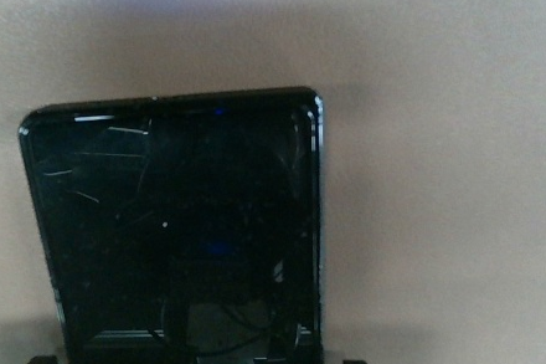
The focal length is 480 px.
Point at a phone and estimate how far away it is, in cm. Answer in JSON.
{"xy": [176, 205], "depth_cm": 11.3}
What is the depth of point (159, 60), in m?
0.114
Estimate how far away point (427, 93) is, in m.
0.119
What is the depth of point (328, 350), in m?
0.147
